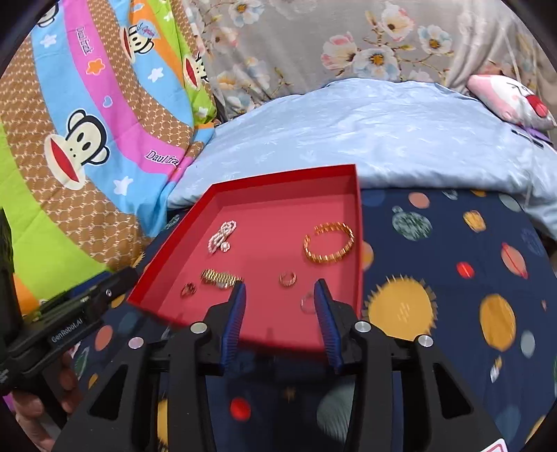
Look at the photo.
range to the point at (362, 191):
29.8 cm
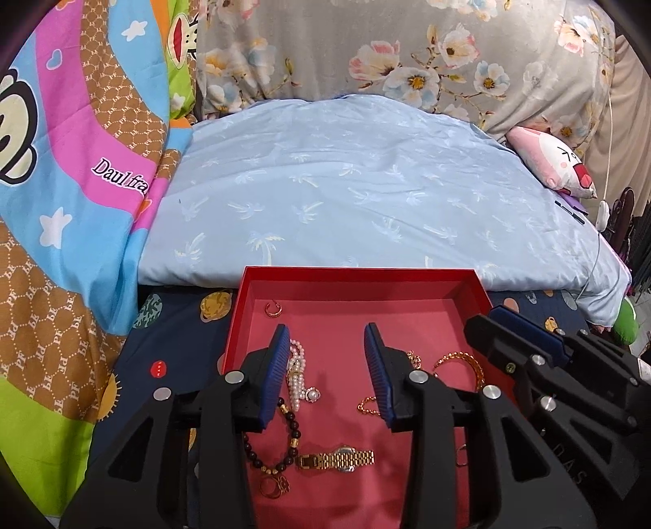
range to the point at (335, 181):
38.3 cm
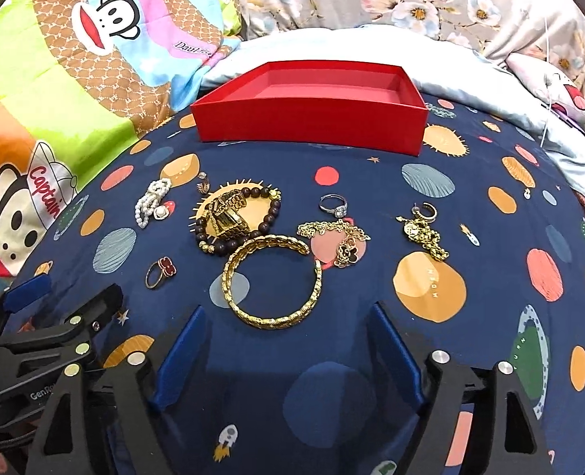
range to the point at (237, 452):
8.2 cm
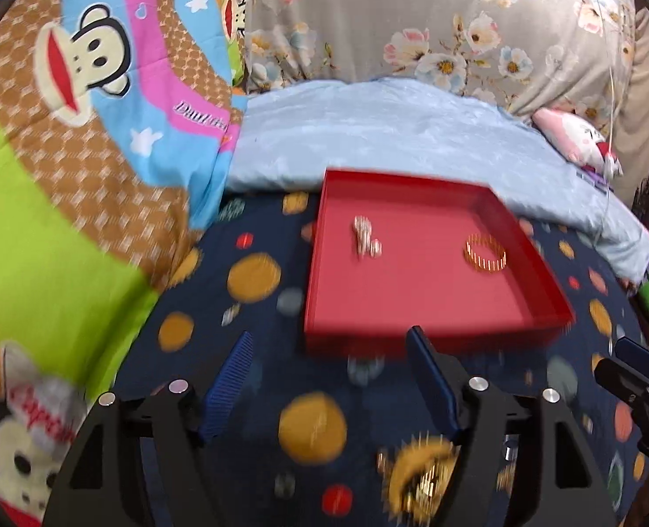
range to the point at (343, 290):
25.6 cm
